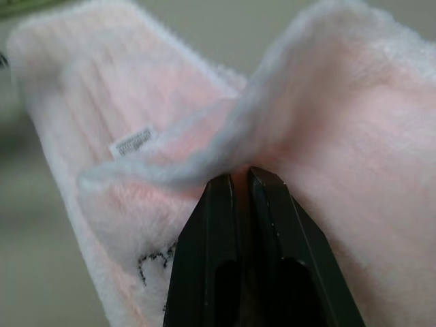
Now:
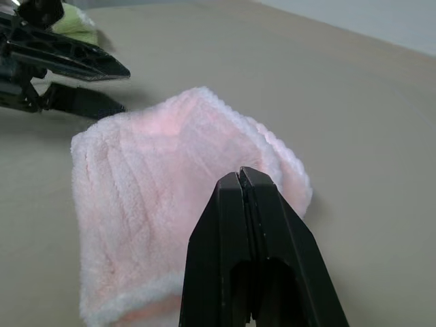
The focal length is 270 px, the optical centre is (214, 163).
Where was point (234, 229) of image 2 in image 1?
on the gripper
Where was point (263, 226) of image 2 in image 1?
on the gripper
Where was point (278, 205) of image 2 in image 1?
on the gripper
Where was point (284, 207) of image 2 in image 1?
on the gripper
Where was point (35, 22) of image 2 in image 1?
out of view
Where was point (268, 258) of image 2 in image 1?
on the gripper
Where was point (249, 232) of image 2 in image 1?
on the gripper
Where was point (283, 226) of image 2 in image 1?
on the gripper
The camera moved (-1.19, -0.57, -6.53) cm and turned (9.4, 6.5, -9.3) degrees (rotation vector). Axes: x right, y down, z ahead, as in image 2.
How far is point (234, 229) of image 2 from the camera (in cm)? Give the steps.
In image 1: it moves with the camera, so can't triangulate
Depth ≈ 6.3 cm
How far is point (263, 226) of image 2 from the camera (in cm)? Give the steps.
In image 1: it moves with the camera, so can't triangulate
Depth ≈ 6.4 cm
